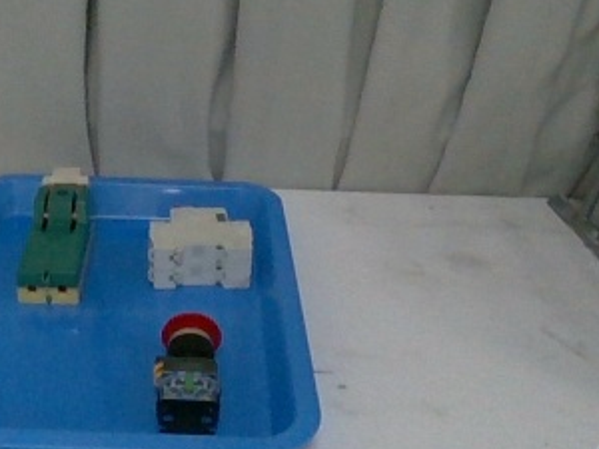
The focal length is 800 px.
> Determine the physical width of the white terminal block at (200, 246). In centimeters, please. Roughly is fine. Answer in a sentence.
For the white terminal block at (200, 246), the width is 7 centimeters.
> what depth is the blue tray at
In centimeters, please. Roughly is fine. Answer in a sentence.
The distance from the camera to the blue tray comes out to 51 centimeters.
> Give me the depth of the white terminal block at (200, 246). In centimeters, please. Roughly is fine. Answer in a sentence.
The white terminal block at (200, 246) appears at a camera distance of 58 centimeters.
